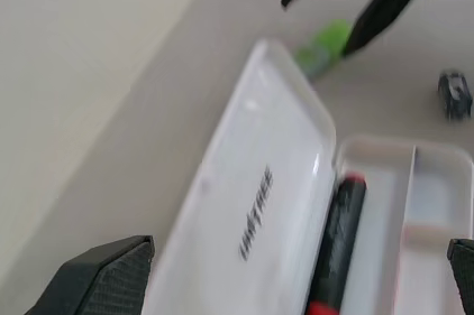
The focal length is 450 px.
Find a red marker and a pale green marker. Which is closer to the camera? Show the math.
Red marker: at (345, 211), depth ~ 26.8 cm
Pale green marker: at (320, 54), depth ~ 35.7 cm
Comparison: 26.8 < 35.7
Closer: red marker
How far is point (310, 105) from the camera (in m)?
0.274
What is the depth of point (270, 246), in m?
0.231
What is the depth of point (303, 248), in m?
0.250
